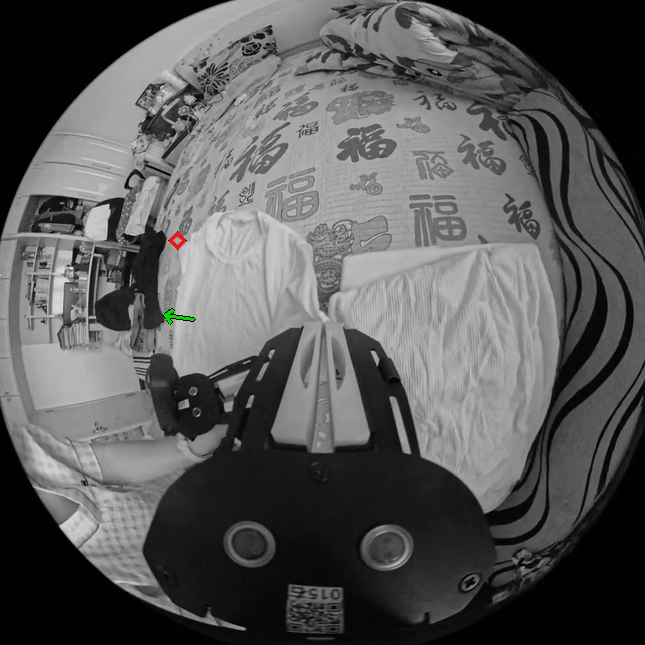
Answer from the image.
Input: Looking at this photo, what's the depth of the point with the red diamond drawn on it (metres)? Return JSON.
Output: {"value_m": 0.60}
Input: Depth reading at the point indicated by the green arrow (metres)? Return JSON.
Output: {"value_m": 0.62}
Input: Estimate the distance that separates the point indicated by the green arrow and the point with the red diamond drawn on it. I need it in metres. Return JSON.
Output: {"value_m": 0.31}
